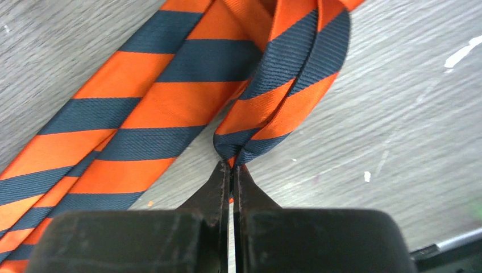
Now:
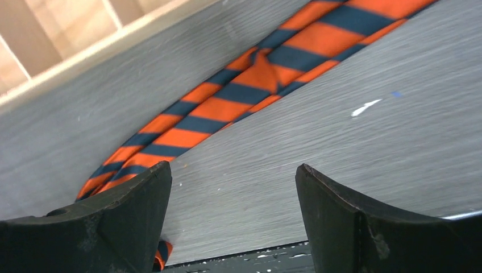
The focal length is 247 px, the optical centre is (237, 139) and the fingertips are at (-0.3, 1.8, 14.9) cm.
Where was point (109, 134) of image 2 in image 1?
out of view
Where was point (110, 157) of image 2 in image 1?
out of view
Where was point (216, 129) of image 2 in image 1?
[183, 145]
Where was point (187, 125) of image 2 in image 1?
[125, 149]
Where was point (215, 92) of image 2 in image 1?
[163, 70]
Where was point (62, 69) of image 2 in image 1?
out of view
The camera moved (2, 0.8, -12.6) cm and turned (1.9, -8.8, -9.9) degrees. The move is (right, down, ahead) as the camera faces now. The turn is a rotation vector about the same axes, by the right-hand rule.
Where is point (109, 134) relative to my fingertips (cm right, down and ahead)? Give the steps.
Same point in image 1: out of view, so can't triangulate
Depth ≈ 29.7 cm
Right of the camera ≈ -15.6 cm
Down from the camera ≈ -0.6 cm
From the fingertips = (right, down, depth) - fingertips = (-15.6, -0.6, 29.7) - (-0.3, 1.8, 14.9) = (-15.3, -2.4, 14.8) cm
Would the fingertips close on that exact spot? no
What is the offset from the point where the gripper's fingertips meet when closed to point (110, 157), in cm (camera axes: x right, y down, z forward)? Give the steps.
Same point in image 1: out of view, so can't triangulate
Depth ≈ 29.0 cm
Right of the camera ≈ -15.1 cm
Down from the camera ≈ 2.1 cm
From the fingertips = (right, down, depth) - fingertips = (-15.1, 2.1, 29.0) - (-0.3, 1.8, 14.9) = (-14.8, 0.3, 14.1) cm
Would the fingertips close on that exact spot? no
